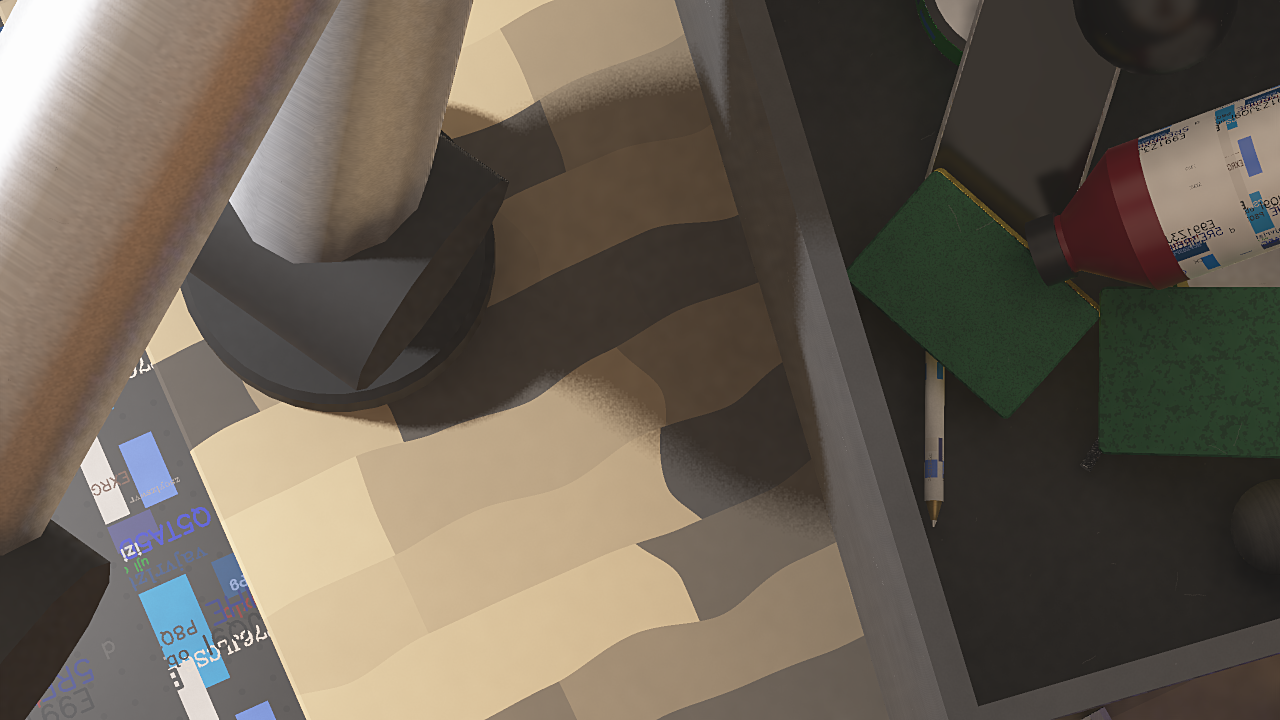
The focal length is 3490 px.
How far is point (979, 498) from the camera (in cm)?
157.5
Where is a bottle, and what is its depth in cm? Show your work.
Position in the image: (1172, 202)
Edges: (1143, 136), (1195, 277)
Size in the image = √((1195 - 1143)² + (277 - 136)²) = 150 px
Real size ≈ 6.4 cm
Depth = focal length × real size / size in the image = 3490 × 6.4 / 150 = 148.9 cm
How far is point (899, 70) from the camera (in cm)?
160.3
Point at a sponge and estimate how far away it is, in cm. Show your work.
Position in the image: (971, 293)
Edges: (890, 220), (1055, 366)
Size in the image = √((1055 - 890)² + (366 - 220)²) = 220 px
Real size ≈ 9.7 cm
Depth = focal length × real size / size in the image = 3490 × 9.7 / 220 = 153.9 cm
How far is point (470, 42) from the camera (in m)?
1.604
